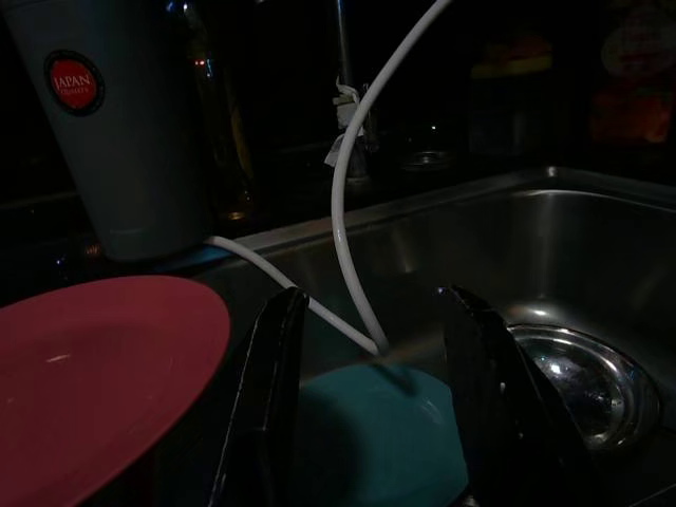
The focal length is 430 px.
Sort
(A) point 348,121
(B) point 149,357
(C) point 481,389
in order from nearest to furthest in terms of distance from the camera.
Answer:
(C) point 481,389 → (B) point 149,357 → (A) point 348,121

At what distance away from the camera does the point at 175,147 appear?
0.377 meters

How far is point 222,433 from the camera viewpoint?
0.064 metres

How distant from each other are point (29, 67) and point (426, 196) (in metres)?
0.388

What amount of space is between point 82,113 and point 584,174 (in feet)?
1.750

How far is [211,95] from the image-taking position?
415 millimetres

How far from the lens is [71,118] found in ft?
1.099

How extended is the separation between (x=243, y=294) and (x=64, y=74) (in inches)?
9.45

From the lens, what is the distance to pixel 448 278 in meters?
0.523

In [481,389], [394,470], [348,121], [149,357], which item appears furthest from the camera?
[348,121]

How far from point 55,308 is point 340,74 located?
0.358 m

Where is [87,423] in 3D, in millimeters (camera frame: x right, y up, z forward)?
(-120, -83, 205)

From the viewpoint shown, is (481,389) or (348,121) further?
(348,121)

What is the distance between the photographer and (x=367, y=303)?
33.8 centimetres

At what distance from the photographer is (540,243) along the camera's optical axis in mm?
534

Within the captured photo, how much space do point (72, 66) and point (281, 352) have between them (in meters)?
0.342

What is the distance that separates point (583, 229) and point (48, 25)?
549 millimetres

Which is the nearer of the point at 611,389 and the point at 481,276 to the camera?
the point at 611,389

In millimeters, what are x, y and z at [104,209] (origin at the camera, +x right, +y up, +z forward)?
(-203, 33, 371)

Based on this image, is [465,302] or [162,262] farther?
[162,262]

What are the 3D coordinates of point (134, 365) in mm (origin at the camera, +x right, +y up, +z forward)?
(-115, -66, 241)

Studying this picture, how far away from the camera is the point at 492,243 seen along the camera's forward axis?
1.737 feet

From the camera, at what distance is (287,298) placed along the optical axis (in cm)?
9.6
